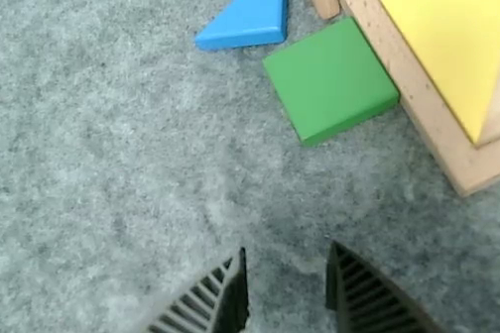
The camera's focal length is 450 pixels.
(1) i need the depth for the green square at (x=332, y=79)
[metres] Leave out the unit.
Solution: 0.149
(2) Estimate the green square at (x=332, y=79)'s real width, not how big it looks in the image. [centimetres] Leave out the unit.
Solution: 3.4
